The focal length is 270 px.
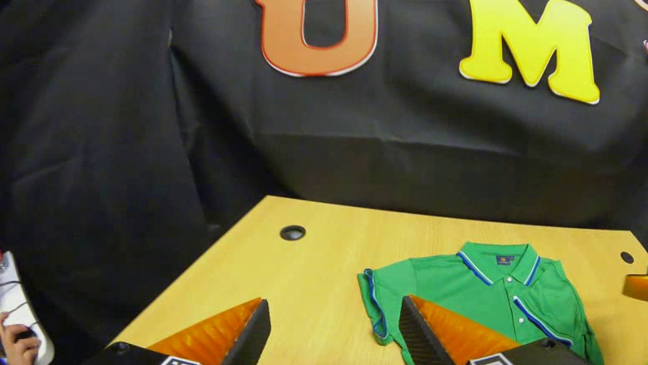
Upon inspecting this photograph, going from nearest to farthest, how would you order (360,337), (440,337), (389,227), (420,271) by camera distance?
(440,337), (360,337), (420,271), (389,227)

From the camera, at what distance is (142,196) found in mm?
604

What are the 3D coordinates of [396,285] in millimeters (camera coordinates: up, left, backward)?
(-185, -114, -385)

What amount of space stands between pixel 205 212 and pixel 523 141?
89.6cm

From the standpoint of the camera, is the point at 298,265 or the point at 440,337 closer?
the point at 440,337

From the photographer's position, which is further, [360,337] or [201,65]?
[201,65]

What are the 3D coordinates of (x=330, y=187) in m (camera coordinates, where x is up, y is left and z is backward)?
(-0.014, -0.015, -0.649)

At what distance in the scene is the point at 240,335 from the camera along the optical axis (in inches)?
3.85

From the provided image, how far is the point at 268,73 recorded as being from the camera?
57.8 centimetres

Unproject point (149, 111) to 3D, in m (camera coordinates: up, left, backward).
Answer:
(0.215, 0.455, -0.566)

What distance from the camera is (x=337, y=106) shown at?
56.0cm

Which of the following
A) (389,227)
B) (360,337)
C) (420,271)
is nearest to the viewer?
(360,337)

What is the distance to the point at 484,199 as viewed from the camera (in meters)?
0.53

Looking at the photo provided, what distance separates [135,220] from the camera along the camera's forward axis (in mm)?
600

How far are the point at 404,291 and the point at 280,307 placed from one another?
19.5 cm

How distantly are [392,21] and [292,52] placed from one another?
23.7 centimetres

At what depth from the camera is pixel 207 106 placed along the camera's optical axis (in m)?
0.64

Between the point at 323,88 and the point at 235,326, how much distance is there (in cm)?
54.9

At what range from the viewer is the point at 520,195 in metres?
0.50

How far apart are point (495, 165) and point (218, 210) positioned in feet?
2.54

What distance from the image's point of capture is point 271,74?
57.6 centimetres

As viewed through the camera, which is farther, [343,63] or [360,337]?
[343,63]

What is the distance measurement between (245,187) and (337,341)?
562mm
